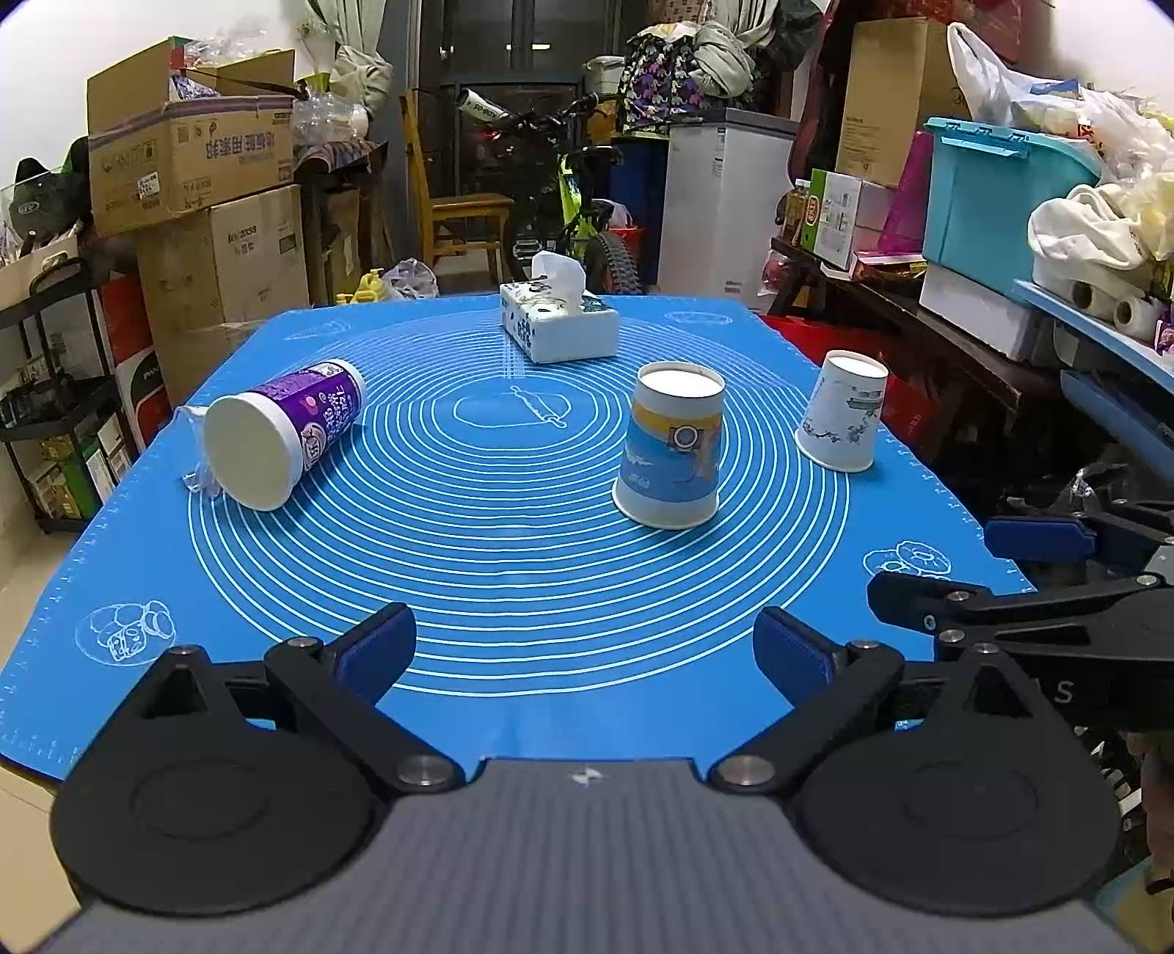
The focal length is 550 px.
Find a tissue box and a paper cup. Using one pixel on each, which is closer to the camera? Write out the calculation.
Tissue box: at (548, 326), depth ≈ 49.2 cm
Paper cup: at (666, 485), depth ≈ 30.7 cm
Depths: 30.7 < 49.2
Closer to the camera: paper cup
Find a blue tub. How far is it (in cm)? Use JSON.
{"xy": [992, 173], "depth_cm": 55.1}
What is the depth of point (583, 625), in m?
0.257
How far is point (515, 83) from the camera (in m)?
2.471
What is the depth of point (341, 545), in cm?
29.2
